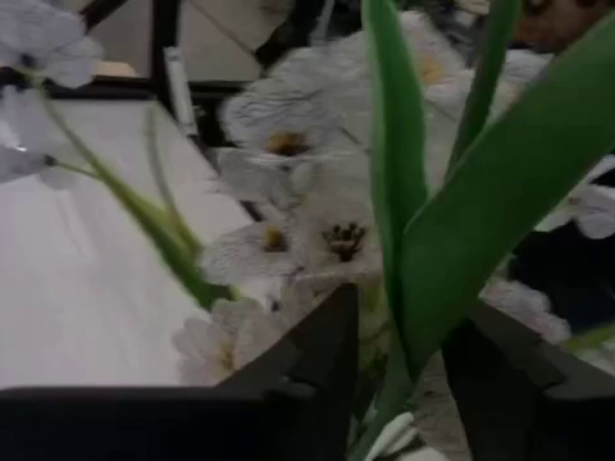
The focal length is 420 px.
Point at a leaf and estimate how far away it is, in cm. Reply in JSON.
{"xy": [606, 83], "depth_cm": 7.0}
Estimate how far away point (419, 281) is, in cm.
8.5
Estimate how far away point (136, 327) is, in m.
0.40
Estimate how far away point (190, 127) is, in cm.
71.0
